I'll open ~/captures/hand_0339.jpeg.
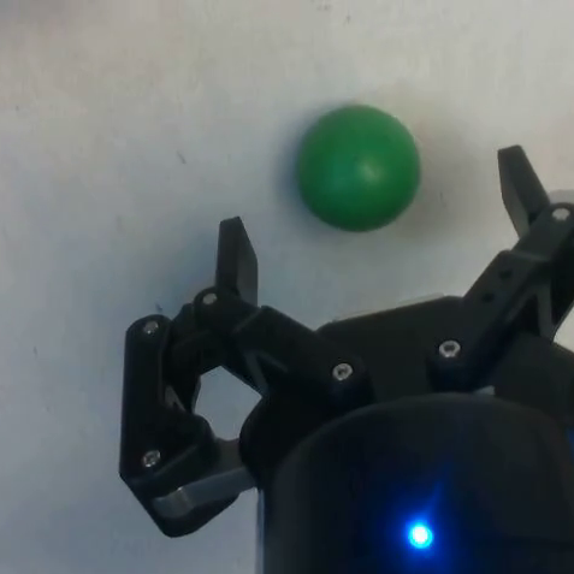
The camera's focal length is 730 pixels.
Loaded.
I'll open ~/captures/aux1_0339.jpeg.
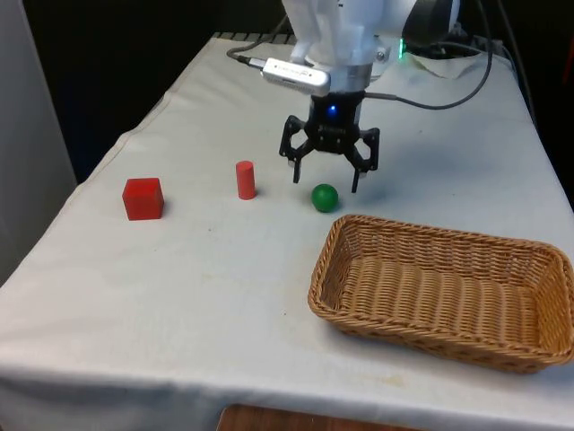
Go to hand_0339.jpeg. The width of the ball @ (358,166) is 0.043 m.
